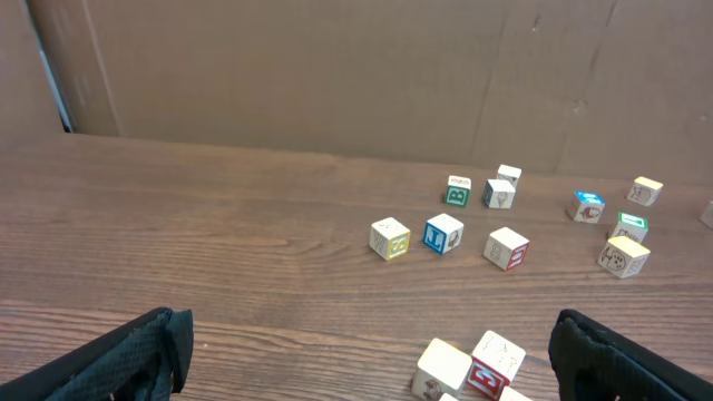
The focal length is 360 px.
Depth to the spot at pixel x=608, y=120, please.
Roughly 564 millimetres.

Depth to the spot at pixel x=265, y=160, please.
Roughly 582 millimetres.

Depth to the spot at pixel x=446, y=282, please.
Roughly 361 millimetres.

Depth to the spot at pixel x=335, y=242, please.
Roughly 406 millimetres.

